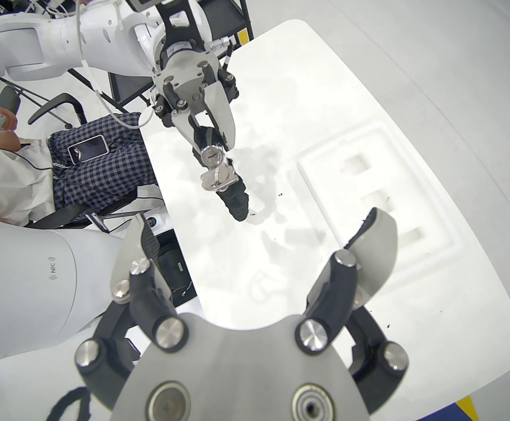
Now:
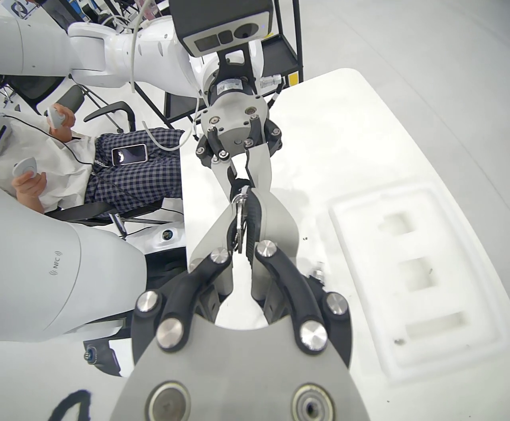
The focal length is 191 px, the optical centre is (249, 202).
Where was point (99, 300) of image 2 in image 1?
[104, 291]
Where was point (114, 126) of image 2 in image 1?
[61, 123]
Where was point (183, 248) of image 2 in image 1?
[171, 230]
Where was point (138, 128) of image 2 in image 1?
[89, 119]
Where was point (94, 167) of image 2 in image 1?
[54, 171]
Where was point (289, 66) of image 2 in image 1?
[236, 23]
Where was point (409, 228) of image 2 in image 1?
[366, 166]
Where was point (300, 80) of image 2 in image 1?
[250, 38]
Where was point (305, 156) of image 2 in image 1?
[267, 117]
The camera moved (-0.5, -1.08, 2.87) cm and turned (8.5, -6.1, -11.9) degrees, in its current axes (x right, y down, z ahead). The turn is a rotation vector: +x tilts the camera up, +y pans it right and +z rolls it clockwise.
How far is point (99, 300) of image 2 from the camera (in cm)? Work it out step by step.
In image 1: (104, 291)
Lens distortion: too large to triangulate
Estimated depth ≈ 34.2 cm
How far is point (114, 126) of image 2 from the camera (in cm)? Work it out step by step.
In image 1: (61, 123)
Lens distortion: too large to triangulate
Estimated depth ≈ 189.2 cm
